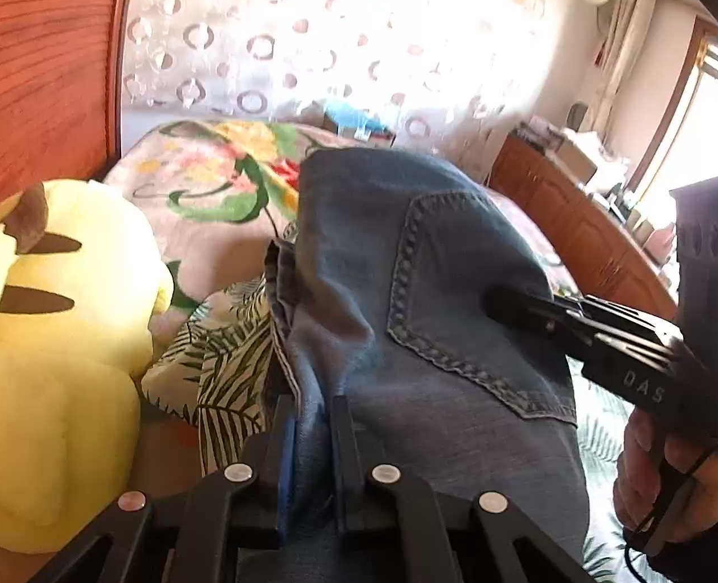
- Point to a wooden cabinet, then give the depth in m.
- (x=576, y=237), 1.51 m
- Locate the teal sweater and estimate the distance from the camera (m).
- I'd need a view that shows the teal sweater, and this one doesn't.
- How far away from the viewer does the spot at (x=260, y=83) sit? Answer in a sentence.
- Along the camera's viewing axis, the spot at (x=260, y=83) is 1.45 m out.
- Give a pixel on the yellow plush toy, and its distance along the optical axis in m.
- (x=24, y=350), 0.16 m
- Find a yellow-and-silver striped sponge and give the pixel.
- I don't see the yellow-and-silver striped sponge anywhere in the frame.
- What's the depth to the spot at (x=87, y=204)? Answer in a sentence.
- The spot at (x=87, y=204) sits 0.25 m from the camera.
